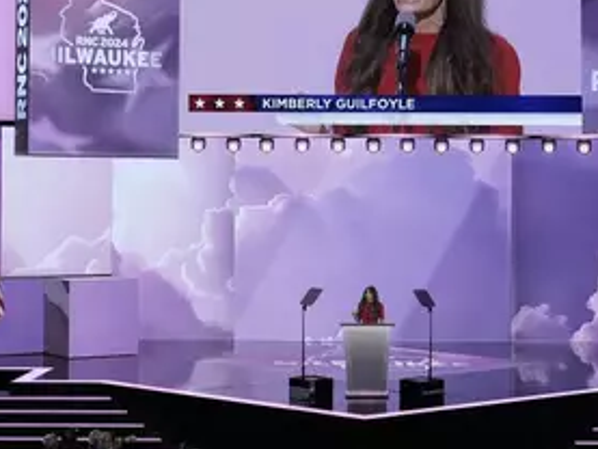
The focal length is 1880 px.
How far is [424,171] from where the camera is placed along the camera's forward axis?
29.8 m

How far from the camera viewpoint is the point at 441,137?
28.0 m

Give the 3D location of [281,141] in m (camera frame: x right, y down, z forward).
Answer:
(-0.28, -1.33, 30.22)

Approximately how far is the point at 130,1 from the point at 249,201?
188 inches

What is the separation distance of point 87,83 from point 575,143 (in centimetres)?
825

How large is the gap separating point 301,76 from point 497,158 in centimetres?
337

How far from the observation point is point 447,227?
97.6ft

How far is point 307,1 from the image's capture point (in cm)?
2952

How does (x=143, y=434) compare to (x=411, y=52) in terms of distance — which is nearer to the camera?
(x=143, y=434)

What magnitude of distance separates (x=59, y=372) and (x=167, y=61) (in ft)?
15.5

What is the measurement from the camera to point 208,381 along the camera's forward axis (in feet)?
78.6

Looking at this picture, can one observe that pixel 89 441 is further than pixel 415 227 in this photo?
No

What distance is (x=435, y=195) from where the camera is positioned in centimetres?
2978

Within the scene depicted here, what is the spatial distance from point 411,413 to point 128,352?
325 inches

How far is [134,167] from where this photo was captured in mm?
30008

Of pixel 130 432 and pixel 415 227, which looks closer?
pixel 130 432

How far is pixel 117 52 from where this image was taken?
86.5 feet

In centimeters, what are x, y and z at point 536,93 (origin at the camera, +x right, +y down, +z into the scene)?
(367, -202, 2895)

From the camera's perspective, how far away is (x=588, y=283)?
29.8m

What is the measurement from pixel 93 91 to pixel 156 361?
12.9ft

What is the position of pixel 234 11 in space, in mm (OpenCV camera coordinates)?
(-1014, -3335, 29589)
